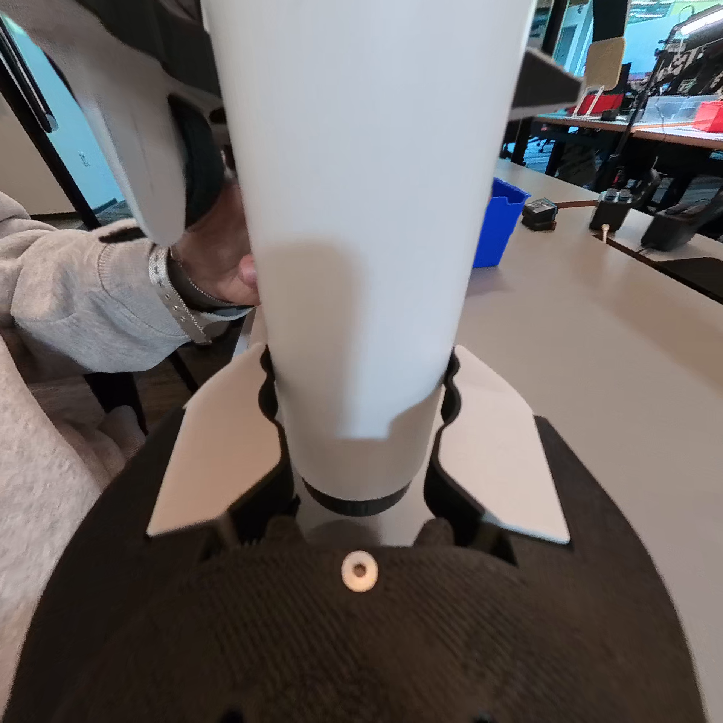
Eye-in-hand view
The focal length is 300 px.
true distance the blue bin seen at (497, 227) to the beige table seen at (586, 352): 0.207 meters
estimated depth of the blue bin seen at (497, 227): 0.418 meters
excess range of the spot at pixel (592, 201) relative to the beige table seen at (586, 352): 0.361 meters
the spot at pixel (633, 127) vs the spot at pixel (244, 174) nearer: the spot at pixel (244, 174)
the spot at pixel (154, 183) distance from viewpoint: 0.090 meters
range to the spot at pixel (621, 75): 3.523 meters
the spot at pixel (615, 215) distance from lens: 0.539 meters
